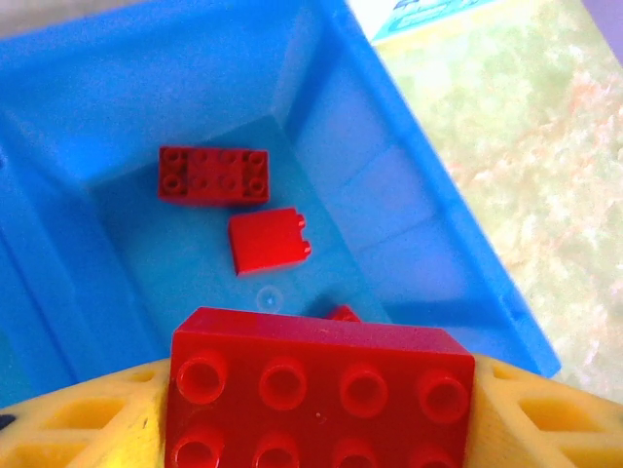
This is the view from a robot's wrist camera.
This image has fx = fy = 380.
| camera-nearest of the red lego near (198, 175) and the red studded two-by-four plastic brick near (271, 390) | the red studded two-by-four plastic brick |
